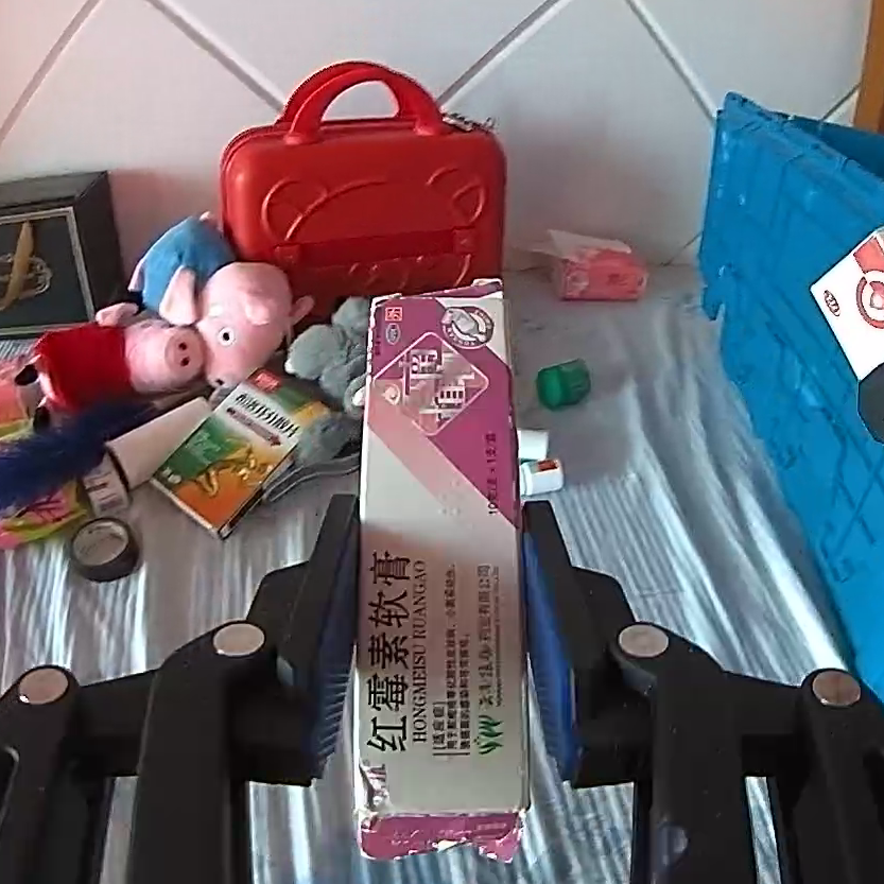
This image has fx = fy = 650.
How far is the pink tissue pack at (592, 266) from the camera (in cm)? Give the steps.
Real span ≈ 12.7 cm
Endpoints: (551, 264), (647, 269)
Span in pixels = √((647 - 551)² + (269 - 264)²) = 96 px
Distance = focal length · real span / span in pixels = 650 · 12.7 / 96 = 86.0 cm
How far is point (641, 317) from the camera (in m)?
0.793
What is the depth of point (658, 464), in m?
0.561
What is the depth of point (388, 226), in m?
0.637
